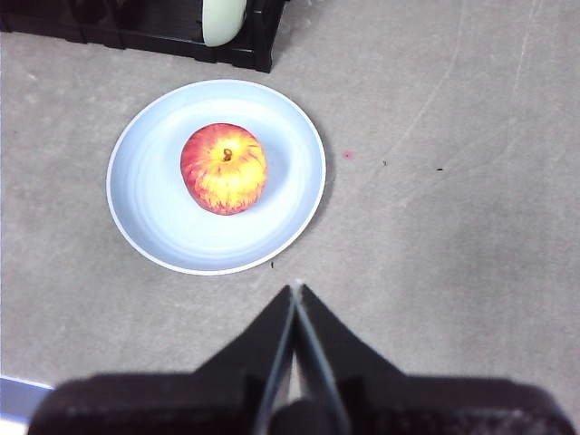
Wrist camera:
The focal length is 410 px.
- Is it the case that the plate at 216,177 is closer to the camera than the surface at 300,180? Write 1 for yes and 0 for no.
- 1
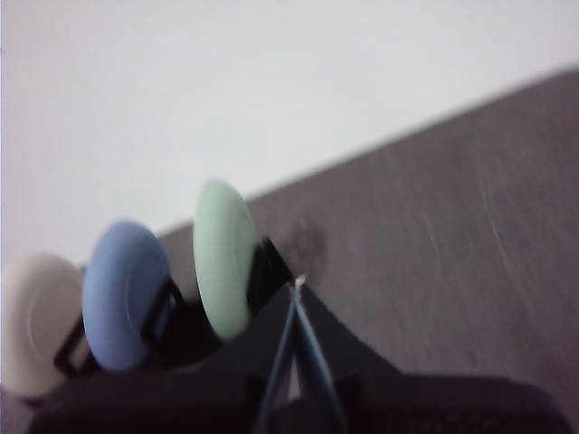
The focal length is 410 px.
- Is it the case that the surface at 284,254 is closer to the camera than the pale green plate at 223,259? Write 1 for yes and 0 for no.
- 0
